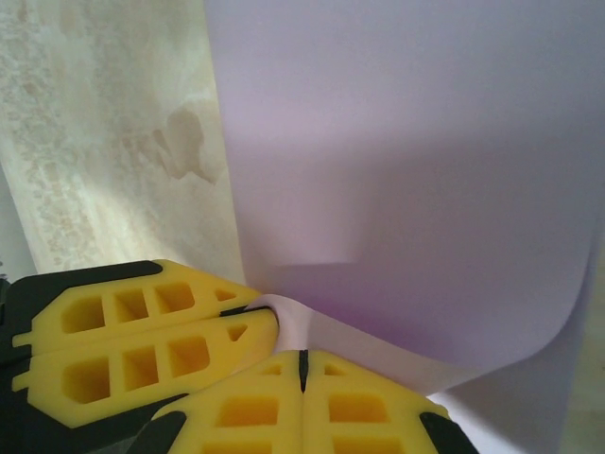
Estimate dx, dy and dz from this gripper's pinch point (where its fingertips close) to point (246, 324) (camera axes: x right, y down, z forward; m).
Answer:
(-0.017, -0.008, 0.014)

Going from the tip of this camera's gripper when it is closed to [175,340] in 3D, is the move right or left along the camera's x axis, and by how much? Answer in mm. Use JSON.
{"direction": "left", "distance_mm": 35}

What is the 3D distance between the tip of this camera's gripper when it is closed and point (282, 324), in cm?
1.8

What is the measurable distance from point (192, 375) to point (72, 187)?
242mm

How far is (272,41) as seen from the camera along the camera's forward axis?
3.74 inches

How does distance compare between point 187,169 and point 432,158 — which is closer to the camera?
point 432,158

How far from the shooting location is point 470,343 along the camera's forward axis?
3.16 inches

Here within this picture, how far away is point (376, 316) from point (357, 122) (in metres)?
0.049

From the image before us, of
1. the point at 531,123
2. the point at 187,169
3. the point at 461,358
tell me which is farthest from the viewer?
the point at 187,169

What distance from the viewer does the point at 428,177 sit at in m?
0.076

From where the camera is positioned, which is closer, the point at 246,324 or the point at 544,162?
the point at 544,162

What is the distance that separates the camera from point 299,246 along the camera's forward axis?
0.365 ft

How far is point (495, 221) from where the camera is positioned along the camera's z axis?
0.227 feet

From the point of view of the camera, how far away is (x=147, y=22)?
0.441 ft

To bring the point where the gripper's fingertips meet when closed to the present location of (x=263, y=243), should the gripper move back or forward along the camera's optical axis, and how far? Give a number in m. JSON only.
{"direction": "forward", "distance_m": 0.030}

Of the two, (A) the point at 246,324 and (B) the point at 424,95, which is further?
(A) the point at 246,324

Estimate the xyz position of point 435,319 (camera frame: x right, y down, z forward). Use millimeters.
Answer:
(30, 20, 85)

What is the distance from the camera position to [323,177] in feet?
0.316

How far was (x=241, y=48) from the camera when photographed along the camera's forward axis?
0.340 ft

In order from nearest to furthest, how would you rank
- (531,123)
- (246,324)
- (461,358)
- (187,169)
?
1. (531,123)
2. (461,358)
3. (246,324)
4. (187,169)

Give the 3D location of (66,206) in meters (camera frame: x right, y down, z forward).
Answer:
(-0.197, -0.020, 0.308)

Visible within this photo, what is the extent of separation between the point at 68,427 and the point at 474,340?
0.294ft

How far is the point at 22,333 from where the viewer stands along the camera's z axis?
9.2 cm

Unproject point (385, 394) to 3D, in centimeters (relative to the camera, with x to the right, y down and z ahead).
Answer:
(1.5, 3.1, 6.9)

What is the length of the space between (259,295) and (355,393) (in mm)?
54

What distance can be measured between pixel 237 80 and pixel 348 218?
0.174 ft
